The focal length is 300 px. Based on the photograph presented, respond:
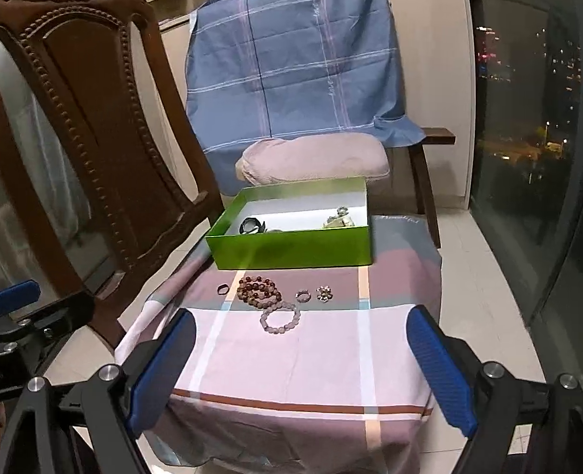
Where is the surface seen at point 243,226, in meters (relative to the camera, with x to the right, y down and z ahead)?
(-0.099, -0.021, 0.605)

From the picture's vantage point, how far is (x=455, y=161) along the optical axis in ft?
3.947

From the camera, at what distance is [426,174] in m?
1.029

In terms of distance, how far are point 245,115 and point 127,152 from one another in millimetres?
865

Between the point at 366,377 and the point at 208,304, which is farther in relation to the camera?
the point at 208,304

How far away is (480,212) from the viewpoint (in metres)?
1.176

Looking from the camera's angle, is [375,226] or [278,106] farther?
[278,106]

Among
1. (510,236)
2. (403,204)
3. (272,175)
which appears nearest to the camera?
(272,175)

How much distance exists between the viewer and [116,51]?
14.74 inches

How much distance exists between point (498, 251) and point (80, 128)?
1.331 meters

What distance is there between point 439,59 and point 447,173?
541mm

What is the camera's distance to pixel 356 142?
808mm

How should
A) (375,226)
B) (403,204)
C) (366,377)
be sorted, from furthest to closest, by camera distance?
(403,204), (375,226), (366,377)

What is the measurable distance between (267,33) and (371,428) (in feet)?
4.360

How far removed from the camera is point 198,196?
0.595m

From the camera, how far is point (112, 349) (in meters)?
0.348

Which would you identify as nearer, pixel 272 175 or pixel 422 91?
pixel 272 175

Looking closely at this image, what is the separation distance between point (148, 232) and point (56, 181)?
4.135 ft

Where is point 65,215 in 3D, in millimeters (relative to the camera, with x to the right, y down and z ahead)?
(-1243, -109, 1274)

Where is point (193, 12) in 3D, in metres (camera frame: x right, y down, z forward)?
(-0.479, -1.063, 1.051)

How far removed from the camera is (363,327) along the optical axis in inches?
14.17

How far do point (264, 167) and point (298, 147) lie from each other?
0.529 ft

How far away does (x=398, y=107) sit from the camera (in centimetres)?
109.6
